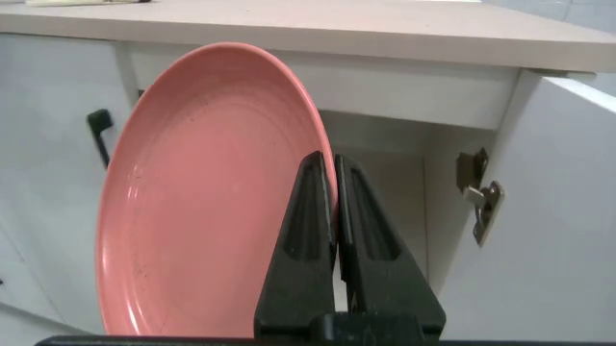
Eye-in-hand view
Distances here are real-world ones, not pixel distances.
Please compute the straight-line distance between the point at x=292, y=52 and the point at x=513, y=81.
6.6 in
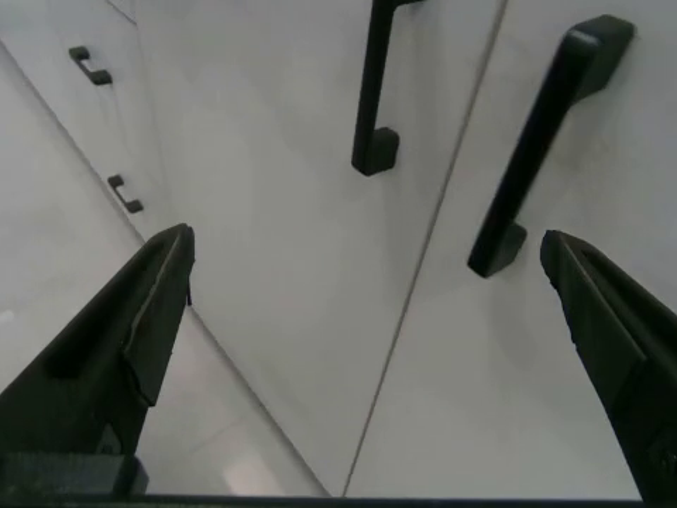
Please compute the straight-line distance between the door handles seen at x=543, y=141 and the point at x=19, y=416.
6.6 in
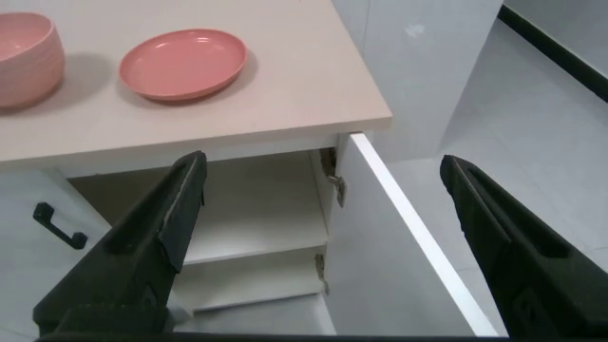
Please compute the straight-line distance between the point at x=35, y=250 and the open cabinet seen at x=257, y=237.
15.7 in
